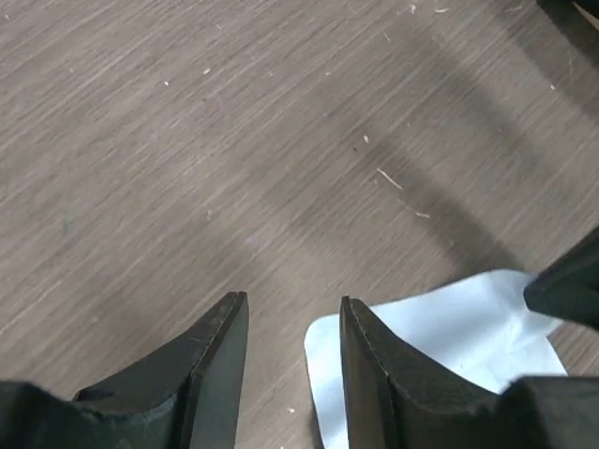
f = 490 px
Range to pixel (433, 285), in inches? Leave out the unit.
10.1
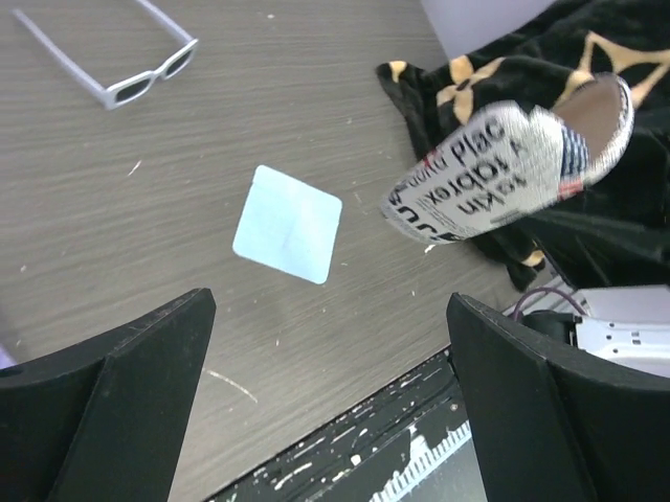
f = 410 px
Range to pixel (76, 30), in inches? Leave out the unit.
19.6
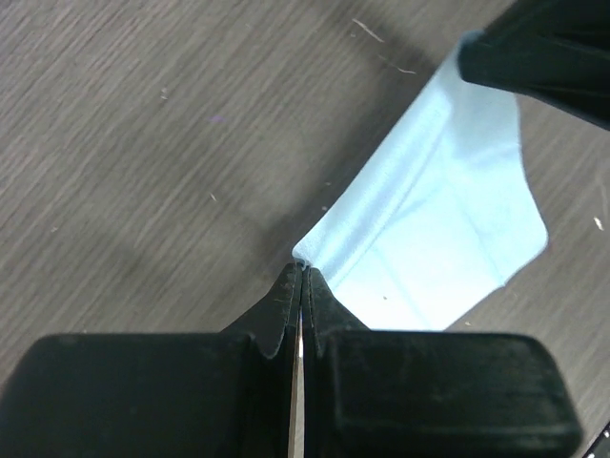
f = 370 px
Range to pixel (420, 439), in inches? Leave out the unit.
1.2
